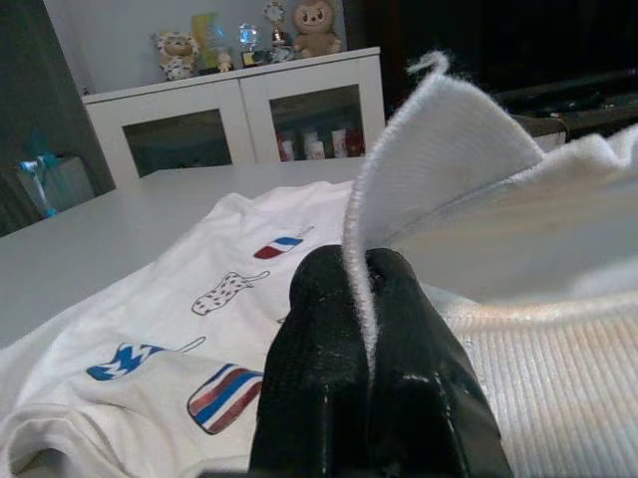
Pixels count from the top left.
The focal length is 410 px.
> What's nearer the camera in this picture, pixel column 187, row 67 or pixel column 525, row 418?
a) pixel column 187, row 67
b) pixel column 525, row 418
b
> Pixel column 237, row 158 is how far from the camera?
a) 112.8 centimetres
b) 52.1 centimetres
a
> What is the Euclidean distance between pixel column 268, row 72 and pixel column 525, row 418?
a) 223.8 centimetres
b) 109.5 centimetres
c) 53.6 centimetres
d) 26.2 centimetres
b
